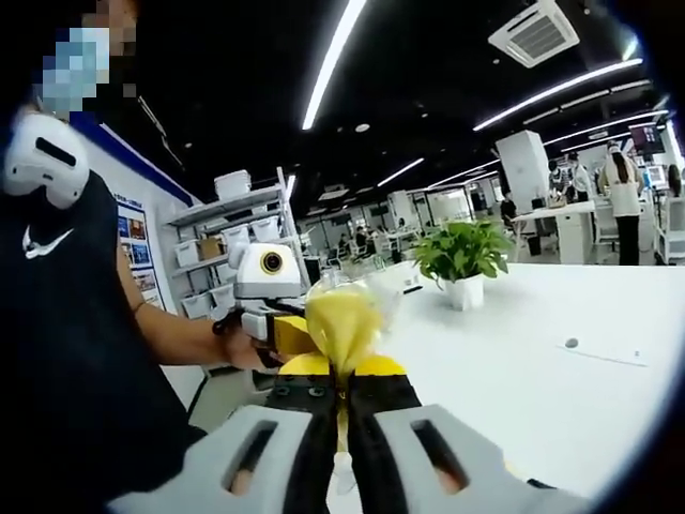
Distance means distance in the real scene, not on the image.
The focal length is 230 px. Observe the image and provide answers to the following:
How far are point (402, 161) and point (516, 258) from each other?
330.9 cm

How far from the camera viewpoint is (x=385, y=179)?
5.289 meters

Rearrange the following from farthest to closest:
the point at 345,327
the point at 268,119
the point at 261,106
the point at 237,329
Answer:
the point at 268,119 → the point at 261,106 → the point at 237,329 → the point at 345,327

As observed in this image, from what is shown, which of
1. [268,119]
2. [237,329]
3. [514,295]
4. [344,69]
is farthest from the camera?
[268,119]

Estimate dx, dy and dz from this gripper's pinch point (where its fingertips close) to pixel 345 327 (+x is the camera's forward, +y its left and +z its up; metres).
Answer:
(-0.031, 0.011, 0.022)

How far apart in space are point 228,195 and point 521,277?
8.671 feet

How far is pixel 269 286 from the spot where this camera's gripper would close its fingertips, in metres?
0.147

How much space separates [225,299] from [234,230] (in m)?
0.729

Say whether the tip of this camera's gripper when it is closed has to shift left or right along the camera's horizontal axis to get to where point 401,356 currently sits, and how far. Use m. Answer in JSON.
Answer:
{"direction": "right", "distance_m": 0.154}

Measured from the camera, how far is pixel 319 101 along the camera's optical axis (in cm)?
211.6

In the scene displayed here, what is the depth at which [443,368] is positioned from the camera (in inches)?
18.07

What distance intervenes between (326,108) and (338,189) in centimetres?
285.1

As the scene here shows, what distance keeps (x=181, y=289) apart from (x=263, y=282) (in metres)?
2.790

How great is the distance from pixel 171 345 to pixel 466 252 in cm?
80.8

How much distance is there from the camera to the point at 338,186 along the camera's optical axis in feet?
17.686

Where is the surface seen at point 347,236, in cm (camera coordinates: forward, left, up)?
(551.8, -8.1, 40.7)

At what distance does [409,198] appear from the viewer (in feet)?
17.399

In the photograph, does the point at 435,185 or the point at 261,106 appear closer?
the point at 261,106

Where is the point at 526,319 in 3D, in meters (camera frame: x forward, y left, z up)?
(0.484, -0.539, -0.198)

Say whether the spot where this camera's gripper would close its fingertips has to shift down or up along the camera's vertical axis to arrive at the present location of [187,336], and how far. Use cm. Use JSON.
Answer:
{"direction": "down", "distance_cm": 8.5}

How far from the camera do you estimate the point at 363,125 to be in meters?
3.079

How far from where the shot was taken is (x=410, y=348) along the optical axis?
60.7 cm

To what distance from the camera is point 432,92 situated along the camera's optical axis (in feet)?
7.648

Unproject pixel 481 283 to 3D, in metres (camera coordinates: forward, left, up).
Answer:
(0.687, -0.484, -0.108)

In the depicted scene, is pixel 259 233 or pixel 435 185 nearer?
pixel 259 233

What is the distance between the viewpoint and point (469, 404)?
0.315 m
